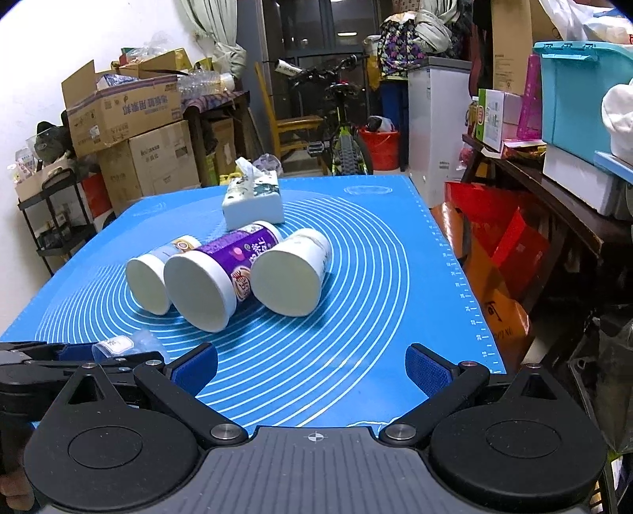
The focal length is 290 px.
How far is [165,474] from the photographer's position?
0.130ft

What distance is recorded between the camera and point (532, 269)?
0.656 m

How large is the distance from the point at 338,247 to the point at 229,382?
22.4 centimetres

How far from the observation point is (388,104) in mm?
1946

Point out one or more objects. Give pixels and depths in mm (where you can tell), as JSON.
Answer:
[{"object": "white freezer", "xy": [435, 118], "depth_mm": 1213}, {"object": "bicycle", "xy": [342, 131]}, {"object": "teal bin", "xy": [582, 87]}, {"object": "blue mat", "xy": [356, 276], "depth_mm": 328}]

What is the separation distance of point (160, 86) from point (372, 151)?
1.539 m

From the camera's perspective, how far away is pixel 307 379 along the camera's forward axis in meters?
0.224

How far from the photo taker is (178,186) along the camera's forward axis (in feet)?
3.968

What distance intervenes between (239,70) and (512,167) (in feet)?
5.817

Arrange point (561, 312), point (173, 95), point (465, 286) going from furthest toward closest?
point (173, 95) → point (561, 312) → point (465, 286)

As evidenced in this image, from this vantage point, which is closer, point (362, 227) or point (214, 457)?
point (214, 457)

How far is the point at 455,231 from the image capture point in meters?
0.632

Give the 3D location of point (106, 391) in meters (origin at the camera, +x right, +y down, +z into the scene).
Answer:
(-0.057, 0.031, 0.062)

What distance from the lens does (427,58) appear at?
1061mm

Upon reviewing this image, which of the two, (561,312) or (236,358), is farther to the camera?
(561,312)

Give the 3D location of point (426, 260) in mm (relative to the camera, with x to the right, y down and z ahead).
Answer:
(135, -22, 342)

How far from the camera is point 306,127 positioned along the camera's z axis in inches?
77.91

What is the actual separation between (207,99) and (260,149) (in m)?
0.926
